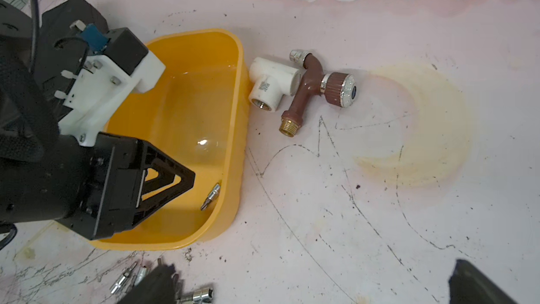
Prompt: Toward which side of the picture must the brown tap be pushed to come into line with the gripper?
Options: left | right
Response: left

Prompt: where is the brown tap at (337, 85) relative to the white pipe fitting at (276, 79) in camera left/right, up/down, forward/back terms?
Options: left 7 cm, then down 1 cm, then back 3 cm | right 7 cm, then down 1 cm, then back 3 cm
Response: right 7 cm, then down 1 cm, then back 3 cm

